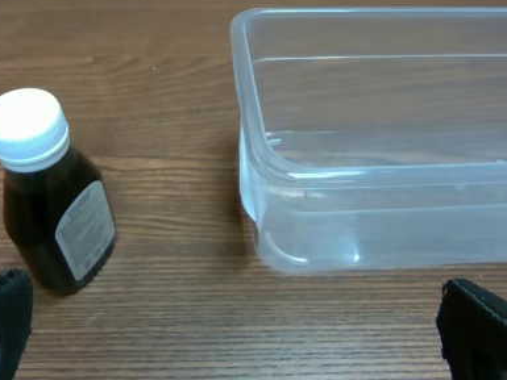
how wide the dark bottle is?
4.3 cm.
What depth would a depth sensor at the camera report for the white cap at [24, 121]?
16.1 cm.
